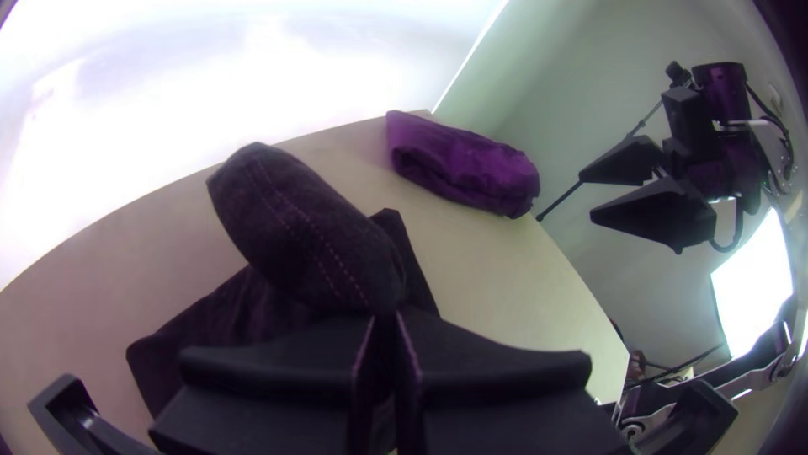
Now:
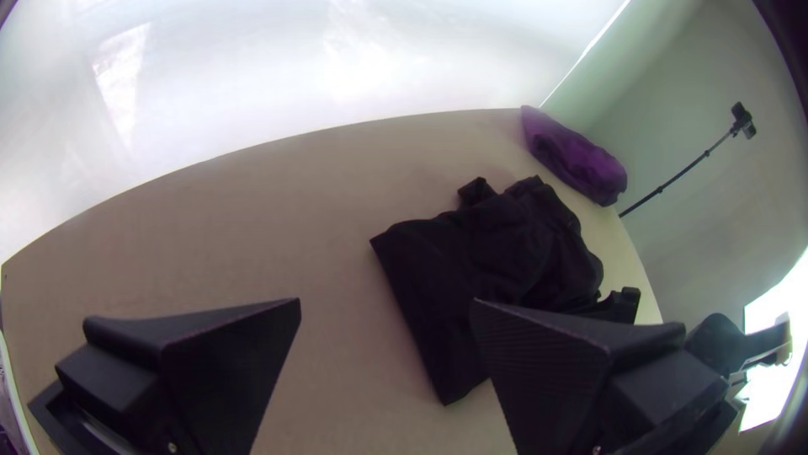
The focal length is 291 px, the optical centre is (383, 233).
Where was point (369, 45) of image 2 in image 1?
[171, 88]
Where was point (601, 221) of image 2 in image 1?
[513, 235]
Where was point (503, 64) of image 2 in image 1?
[367, 66]
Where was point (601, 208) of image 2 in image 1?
[511, 221]
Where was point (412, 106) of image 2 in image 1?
[256, 142]
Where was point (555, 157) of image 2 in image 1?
[430, 172]
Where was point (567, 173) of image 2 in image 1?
[452, 188]
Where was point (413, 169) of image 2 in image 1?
[207, 241]
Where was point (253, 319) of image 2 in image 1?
on the gripper
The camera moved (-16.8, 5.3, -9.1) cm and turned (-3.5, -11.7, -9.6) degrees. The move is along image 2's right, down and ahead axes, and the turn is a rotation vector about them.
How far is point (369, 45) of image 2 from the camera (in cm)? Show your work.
In image 1: (171, 88)
Lens distortion: too large to triangulate
Depth ≈ 40.7 cm
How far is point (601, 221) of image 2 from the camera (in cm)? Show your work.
In image 1: (513, 235)
Lens distortion: too large to triangulate
Depth ≈ 50.6 cm
